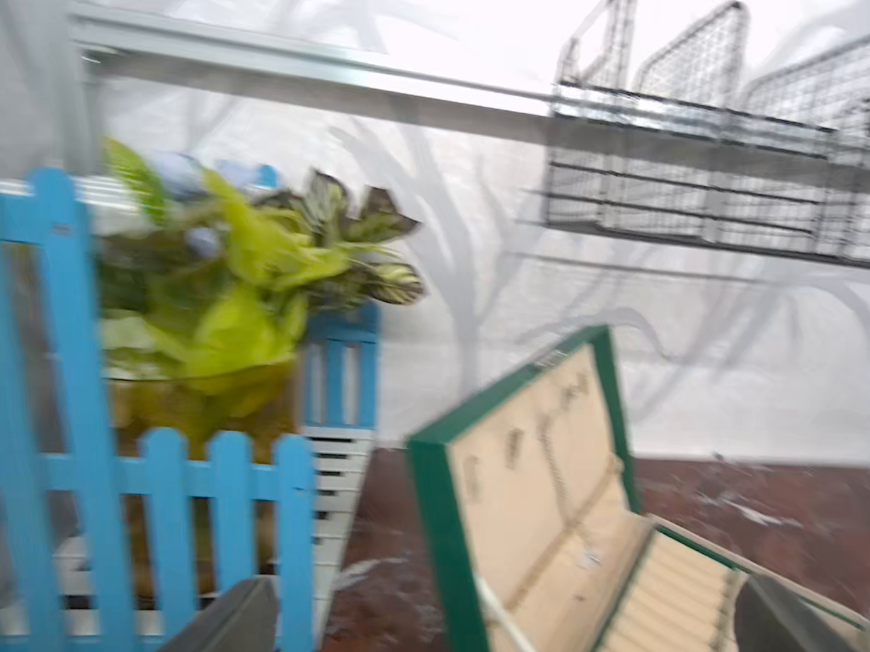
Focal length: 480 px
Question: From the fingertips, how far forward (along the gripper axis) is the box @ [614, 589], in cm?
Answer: around 17.0 cm

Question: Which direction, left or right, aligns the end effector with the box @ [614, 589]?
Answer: right

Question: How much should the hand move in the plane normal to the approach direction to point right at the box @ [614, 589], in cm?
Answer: right by 8.3 cm, down by 22.8 cm

